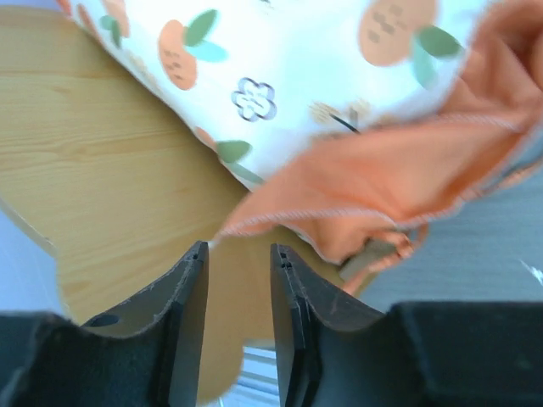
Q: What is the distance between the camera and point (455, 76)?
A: about 0.177 metres
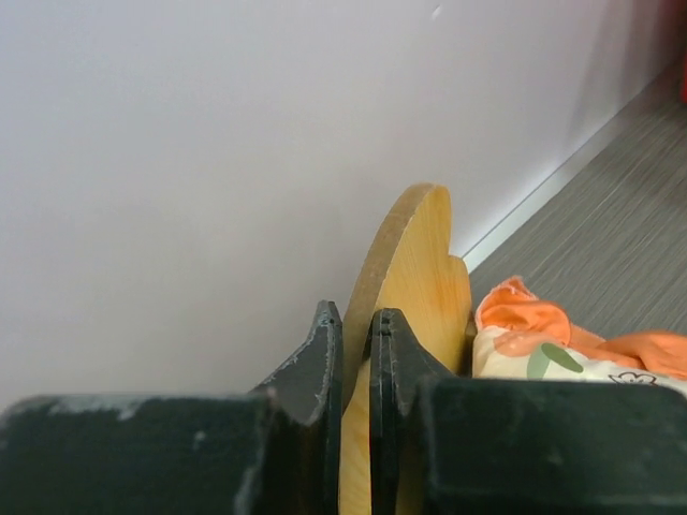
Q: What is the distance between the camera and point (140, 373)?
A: about 0.293 metres
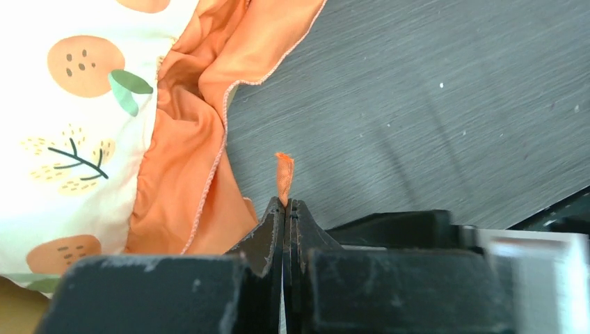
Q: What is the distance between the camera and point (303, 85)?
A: about 0.322 metres
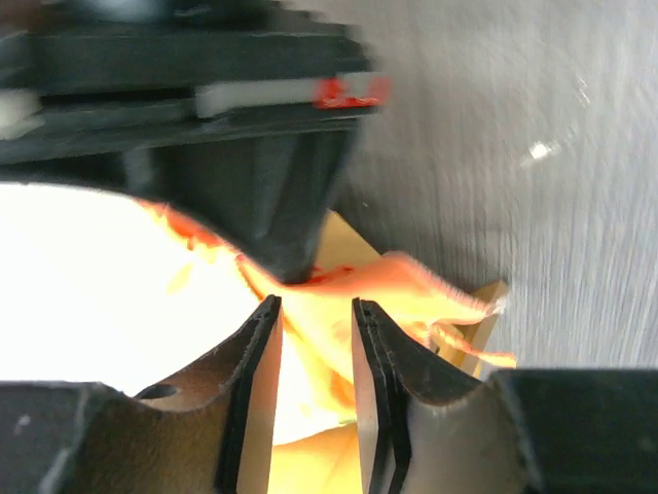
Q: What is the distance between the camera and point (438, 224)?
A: about 0.303 metres
